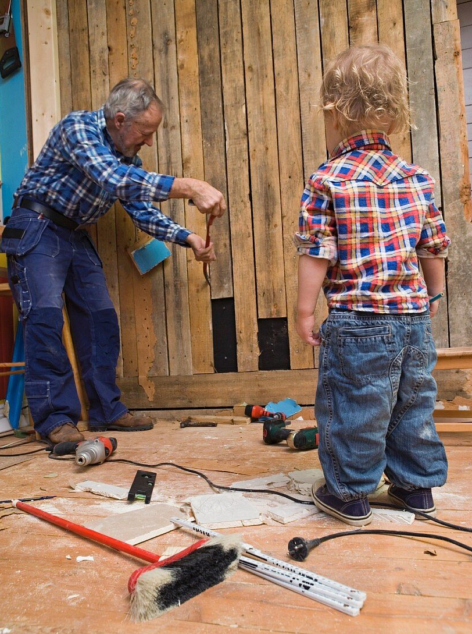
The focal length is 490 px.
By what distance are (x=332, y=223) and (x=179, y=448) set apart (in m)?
1.35

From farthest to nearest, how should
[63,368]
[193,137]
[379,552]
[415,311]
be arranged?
[193,137] → [63,368] → [415,311] → [379,552]

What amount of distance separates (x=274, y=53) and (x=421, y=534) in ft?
8.96

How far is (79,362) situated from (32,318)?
1.86ft

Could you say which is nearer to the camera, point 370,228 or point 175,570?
point 175,570

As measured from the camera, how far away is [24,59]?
10.8ft

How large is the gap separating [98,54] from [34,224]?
1.43 meters

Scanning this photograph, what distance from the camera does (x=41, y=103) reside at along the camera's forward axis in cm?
334

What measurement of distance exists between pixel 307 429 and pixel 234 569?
1.08m

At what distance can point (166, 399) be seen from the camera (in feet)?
10.2

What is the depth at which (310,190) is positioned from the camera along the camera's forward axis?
132 centimetres

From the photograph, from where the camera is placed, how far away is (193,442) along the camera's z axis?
7.73ft

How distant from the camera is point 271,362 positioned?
2936 mm

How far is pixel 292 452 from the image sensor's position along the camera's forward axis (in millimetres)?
2089

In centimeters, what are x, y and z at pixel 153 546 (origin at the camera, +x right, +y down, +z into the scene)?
(-20, 55, 119)

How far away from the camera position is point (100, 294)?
2.92 m

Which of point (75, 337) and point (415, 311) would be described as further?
point (75, 337)

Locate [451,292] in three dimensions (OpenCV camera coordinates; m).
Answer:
(1.16, -0.13, 2.66)

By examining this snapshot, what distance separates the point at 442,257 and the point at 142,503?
1164 mm

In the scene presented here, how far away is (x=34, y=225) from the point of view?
263 centimetres

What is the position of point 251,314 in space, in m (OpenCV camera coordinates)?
(0.10, -0.02, 2.97)

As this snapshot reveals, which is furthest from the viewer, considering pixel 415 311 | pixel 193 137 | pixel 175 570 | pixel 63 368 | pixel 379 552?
pixel 193 137

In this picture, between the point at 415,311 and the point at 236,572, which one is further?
the point at 415,311
